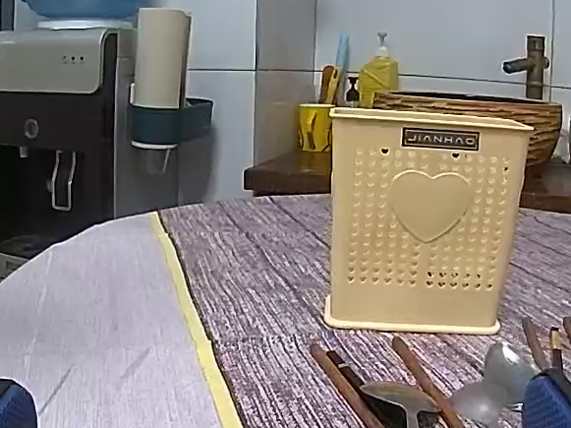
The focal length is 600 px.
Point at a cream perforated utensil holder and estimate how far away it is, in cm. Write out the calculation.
Location: (425, 187)
Edge pixels: (332, 217), (513, 226)
Size in pixels = sqrt((513 - 332)**2 + (226 - 217)**2) = 181 px
Real size ~ 13.0 cm
Depth = focal length * real size / size in pixels = 600 * 13.0 / 181 = 43.1 cm
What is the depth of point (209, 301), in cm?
47.5
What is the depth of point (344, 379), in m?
0.353
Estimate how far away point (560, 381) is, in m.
0.099
